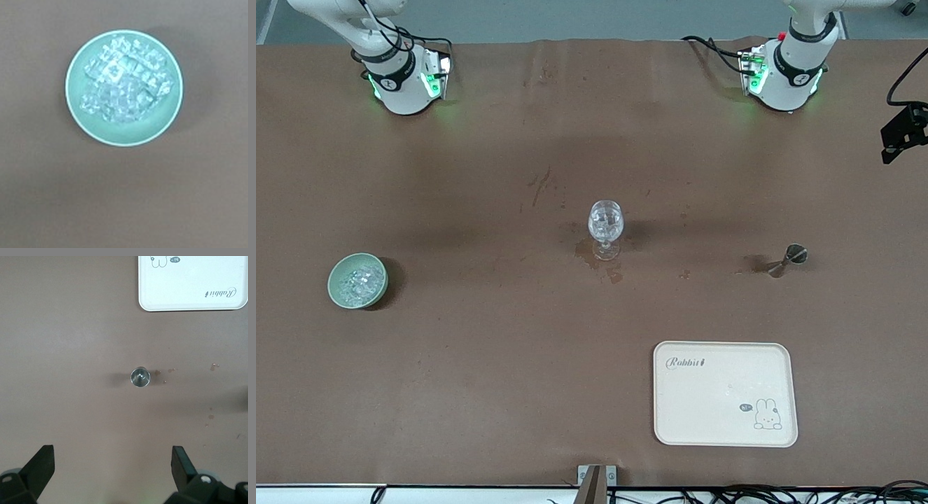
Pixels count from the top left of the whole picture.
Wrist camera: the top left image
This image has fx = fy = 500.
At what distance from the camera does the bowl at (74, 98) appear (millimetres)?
Maybe 592 mm.
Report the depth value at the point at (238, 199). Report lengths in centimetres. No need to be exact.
That's 64 cm.
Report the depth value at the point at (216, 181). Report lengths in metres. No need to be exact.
Somewhere near 0.64 m.
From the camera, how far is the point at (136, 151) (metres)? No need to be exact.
I'd estimate 0.64 m.
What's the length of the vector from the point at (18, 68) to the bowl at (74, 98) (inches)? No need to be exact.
Around 4 in, point to point.
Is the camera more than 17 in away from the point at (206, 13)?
Yep.
